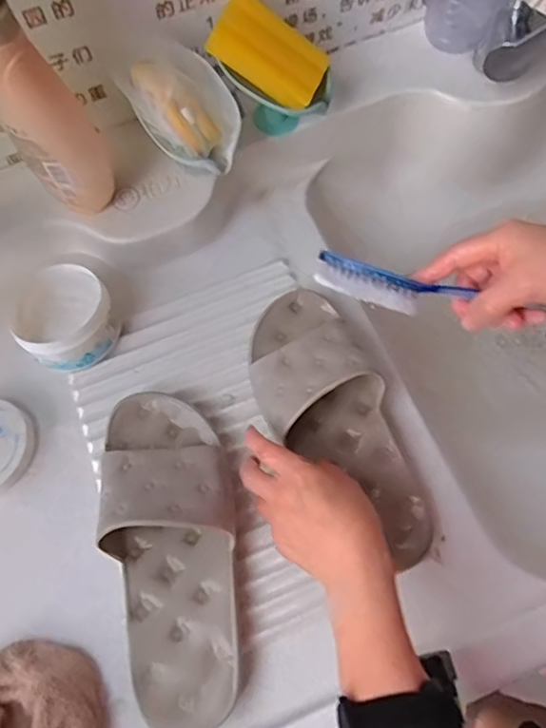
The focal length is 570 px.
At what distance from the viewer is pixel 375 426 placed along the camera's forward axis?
1.644ft

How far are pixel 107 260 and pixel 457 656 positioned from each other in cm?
49.6

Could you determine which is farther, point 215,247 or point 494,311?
point 215,247

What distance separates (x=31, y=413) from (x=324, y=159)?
429mm

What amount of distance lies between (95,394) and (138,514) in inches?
6.73

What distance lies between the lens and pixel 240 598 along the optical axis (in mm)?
463

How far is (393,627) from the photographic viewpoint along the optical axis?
1.113ft

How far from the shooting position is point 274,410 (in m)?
0.491

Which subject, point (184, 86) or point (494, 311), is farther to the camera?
point (184, 86)

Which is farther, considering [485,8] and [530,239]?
[485,8]

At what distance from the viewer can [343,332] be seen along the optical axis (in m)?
0.505

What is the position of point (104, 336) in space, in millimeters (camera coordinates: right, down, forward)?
(-162, -26, 545)

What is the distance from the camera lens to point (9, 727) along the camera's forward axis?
1.422 ft

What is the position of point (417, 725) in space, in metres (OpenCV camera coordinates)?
(0.079, 0.197, 0.310)

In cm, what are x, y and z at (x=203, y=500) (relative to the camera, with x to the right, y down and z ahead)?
(-5.6, 10.9, 45.2)

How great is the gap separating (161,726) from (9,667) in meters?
0.134

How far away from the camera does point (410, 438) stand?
0.515 metres

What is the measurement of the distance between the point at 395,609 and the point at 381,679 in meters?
0.040

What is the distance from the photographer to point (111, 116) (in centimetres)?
59.7

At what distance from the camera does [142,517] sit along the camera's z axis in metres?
0.426

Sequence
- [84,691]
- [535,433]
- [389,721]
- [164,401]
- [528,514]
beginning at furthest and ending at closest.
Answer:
[535,433], [528,514], [164,401], [84,691], [389,721]

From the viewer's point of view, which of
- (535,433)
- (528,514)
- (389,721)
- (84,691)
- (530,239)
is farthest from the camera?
(535,433)
